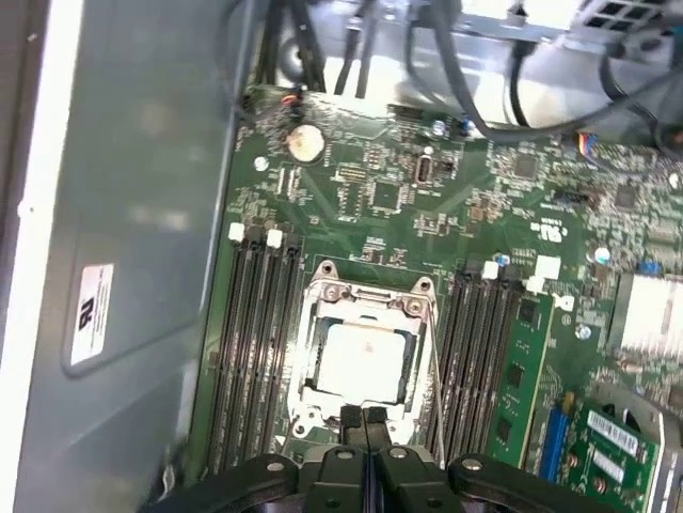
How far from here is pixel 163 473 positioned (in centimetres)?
22.3

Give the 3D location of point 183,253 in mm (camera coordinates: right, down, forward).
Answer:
(-73, -3, 198)

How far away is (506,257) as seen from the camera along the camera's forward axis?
0.746 ft

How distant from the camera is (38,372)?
11.1 centimetres

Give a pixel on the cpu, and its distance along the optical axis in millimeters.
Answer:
[364,357], 232 millimeters

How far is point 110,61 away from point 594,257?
0.790 feet

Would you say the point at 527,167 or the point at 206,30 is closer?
the point at 206,30

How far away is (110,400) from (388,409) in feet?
0.459

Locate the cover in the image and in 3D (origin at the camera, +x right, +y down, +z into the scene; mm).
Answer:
[367,301], at (16, 22, 234)

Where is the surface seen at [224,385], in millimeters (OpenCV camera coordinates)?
(-65, 71, 241)

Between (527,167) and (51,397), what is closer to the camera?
(51,397)

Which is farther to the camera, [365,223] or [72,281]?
[365,223]

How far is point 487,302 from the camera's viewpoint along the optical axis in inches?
9.28

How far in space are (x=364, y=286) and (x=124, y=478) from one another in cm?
14.3

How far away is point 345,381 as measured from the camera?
233 mm

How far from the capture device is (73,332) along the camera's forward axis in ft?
0.405

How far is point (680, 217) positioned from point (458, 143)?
131 mm

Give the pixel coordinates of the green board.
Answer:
(427,203)

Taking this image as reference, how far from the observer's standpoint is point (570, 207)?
9.25 inches

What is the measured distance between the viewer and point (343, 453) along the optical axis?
11.6 centimetres
